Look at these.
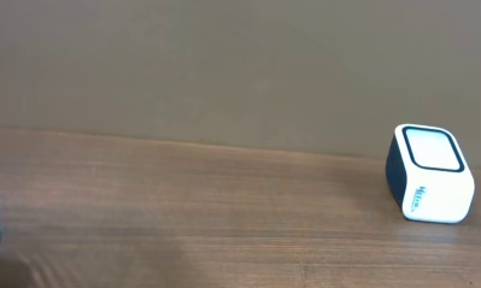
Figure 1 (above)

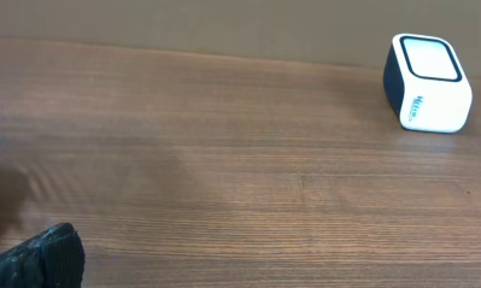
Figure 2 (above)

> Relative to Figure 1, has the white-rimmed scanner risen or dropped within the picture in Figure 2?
risen
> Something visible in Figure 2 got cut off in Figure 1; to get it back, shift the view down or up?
down
